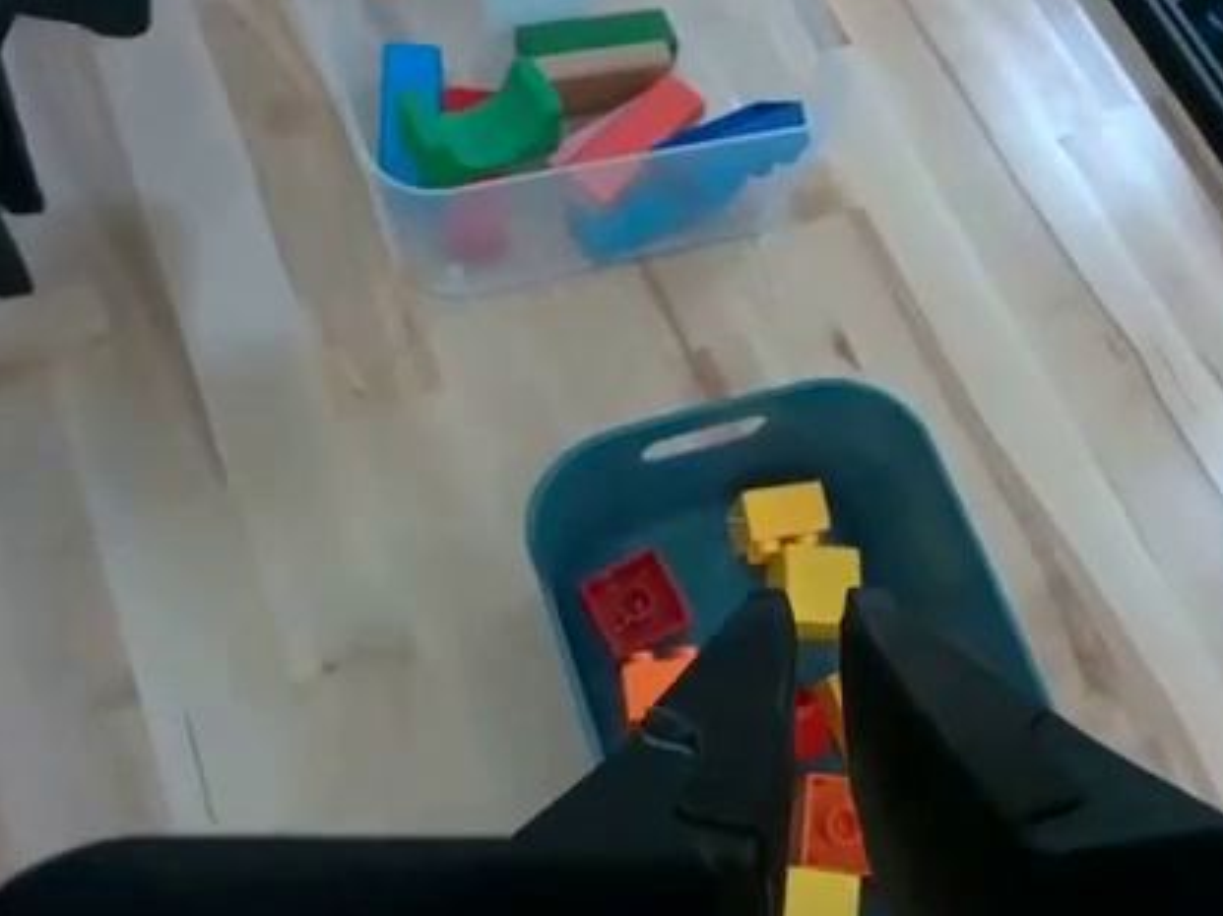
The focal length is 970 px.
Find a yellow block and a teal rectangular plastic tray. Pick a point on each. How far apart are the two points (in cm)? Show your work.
Yellow block: pixel (816, 568), depth ≈ 36.4 cm
Teal rectangular plastic tray: pixel (639, 491), depth ≈ 35.1 cm
Offset across the image ≈ 7.2 cm
Depth offset = 36.4 - 35.1 = 1.3 cm
Total distance = sqrt(offset across the image^2 + depth offset^2) = sqrt(7.2^2 + 1.3^2) = 7.3 cm
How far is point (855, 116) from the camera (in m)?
0.50
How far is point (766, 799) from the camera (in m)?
0.06
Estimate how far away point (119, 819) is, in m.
0.31
